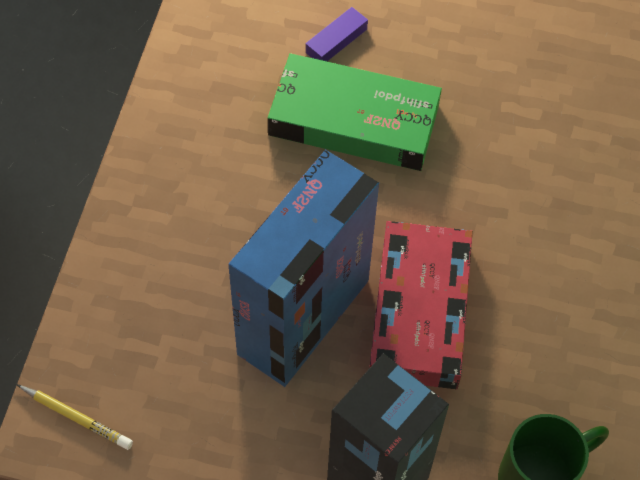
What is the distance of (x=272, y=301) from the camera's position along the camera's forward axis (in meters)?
1.215

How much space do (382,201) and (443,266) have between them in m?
0.123

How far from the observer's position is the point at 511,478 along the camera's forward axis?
127.9 cm

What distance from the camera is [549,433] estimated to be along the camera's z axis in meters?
1.315

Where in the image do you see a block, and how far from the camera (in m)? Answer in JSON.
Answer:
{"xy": [336, 35], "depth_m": 1.572}

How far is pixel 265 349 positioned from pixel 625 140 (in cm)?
50.6

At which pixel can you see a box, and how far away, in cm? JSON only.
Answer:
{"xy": [385, 427], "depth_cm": 114.5}

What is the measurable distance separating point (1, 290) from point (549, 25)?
124.0 cm

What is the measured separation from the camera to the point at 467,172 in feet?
4.944

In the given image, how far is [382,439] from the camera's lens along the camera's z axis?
1140 mm

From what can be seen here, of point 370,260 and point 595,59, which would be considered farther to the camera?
point 595,59

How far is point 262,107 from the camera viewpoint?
1.544m

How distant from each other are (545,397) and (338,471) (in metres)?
0.248

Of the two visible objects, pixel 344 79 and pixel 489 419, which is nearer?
pixel 489 419

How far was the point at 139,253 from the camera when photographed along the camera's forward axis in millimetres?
1451

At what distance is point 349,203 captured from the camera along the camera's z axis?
1.244 meters

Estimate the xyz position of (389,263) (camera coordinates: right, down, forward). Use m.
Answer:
(0.074, 0.025, 1.408)

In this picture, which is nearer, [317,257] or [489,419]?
[317,257]

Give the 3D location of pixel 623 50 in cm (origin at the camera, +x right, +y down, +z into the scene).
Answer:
(36.3, -22.7, 159.2)
